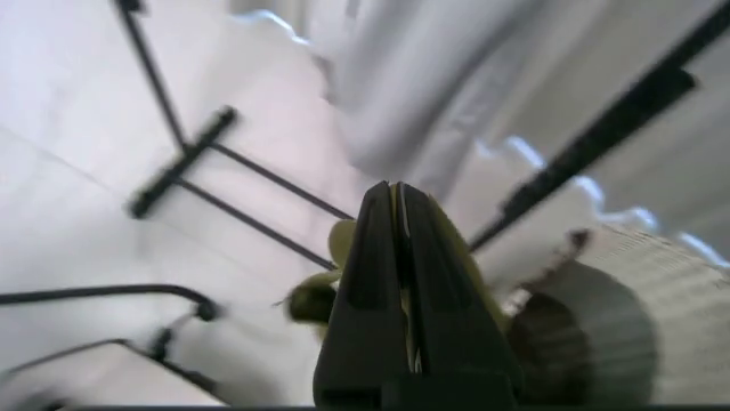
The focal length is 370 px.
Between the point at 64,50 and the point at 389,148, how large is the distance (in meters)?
1.230

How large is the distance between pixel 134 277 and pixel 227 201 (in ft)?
0.913

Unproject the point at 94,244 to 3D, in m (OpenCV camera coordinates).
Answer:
(-0.631, 0.091, 0.859)

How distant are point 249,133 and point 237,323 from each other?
539 mm

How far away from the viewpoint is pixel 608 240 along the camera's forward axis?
60.0 centimetres

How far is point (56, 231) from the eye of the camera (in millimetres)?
856

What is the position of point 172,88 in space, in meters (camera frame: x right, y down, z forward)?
(-0.567, -0.354, 1.100)

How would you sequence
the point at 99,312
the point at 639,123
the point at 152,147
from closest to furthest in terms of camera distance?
the point at 639,123 < the point at 99,312 < the point at 152,147

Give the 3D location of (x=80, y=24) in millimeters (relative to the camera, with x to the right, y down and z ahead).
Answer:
(-893, -578, 1154)

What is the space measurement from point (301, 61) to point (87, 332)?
97.2cm

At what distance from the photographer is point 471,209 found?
1092 mm

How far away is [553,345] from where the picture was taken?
0.868 meters

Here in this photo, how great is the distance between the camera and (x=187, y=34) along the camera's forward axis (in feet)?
3.965

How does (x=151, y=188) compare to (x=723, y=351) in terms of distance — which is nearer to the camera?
(x=723, y=351)

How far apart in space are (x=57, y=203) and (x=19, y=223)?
0.272 ft

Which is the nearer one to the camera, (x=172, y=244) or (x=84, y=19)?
(x=172, y=244)

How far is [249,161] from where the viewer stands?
3.391ft

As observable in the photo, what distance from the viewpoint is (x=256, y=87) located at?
1158 mm

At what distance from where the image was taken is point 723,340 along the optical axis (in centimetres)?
57.2

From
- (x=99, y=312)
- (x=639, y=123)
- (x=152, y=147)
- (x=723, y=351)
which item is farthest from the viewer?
(x=152, y=147)

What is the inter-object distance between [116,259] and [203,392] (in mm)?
460

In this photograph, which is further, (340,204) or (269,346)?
(340,204)

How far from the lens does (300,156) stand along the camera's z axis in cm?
107.3
